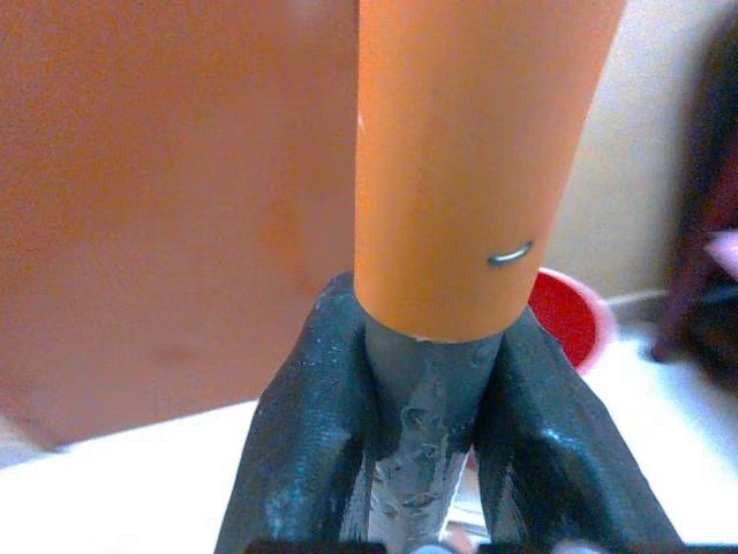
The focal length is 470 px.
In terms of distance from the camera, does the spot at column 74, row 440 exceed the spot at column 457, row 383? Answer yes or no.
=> yes
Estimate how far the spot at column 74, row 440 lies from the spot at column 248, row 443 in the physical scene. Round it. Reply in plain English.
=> From the spot at column 248, row 443 to the spot at column 74, row 440 it is 1.13 meters.
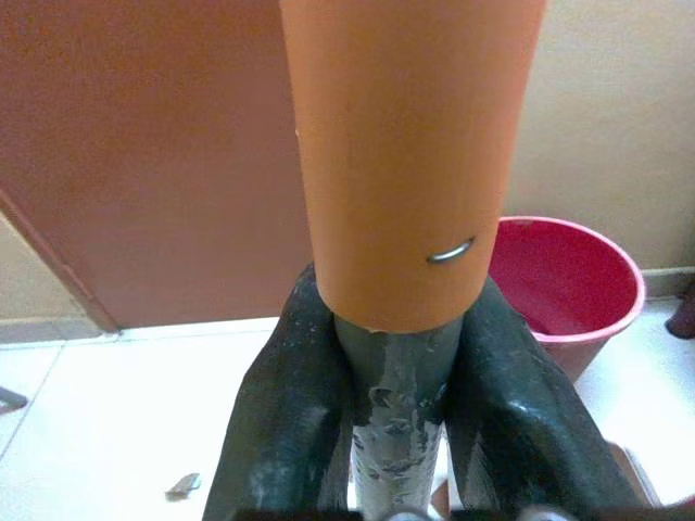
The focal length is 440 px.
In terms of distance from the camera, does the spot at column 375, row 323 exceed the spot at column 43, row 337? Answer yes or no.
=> no
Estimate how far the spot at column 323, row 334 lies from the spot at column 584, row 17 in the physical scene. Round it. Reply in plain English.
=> From the spot at column 584, row 17 to the spot at column 323, row 334 it is 0.69 meters.
